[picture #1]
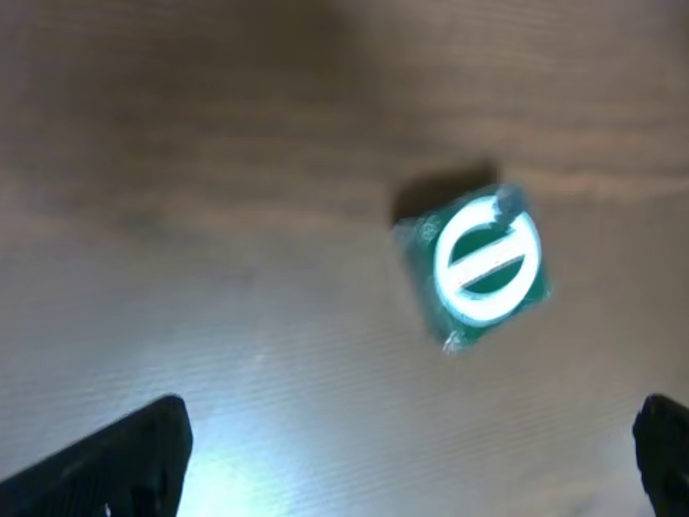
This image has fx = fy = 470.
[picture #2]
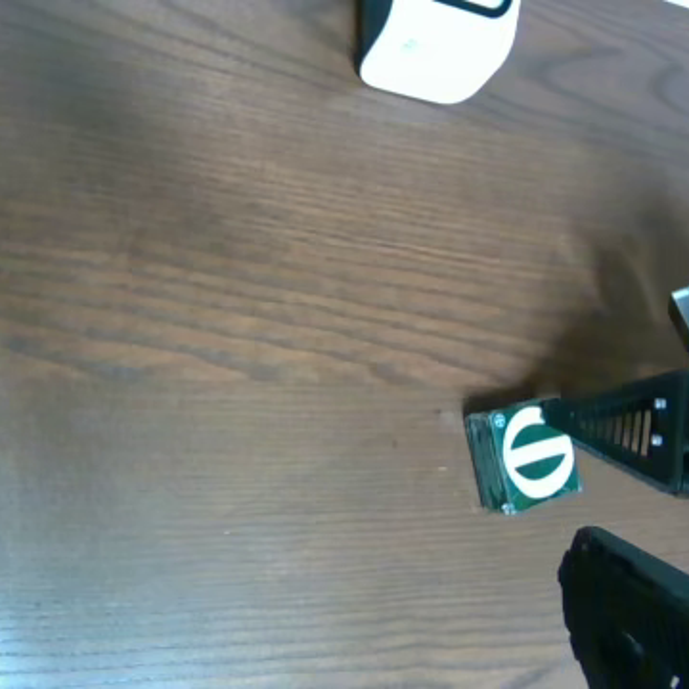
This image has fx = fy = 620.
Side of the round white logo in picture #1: right.
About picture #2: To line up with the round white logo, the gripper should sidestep right.
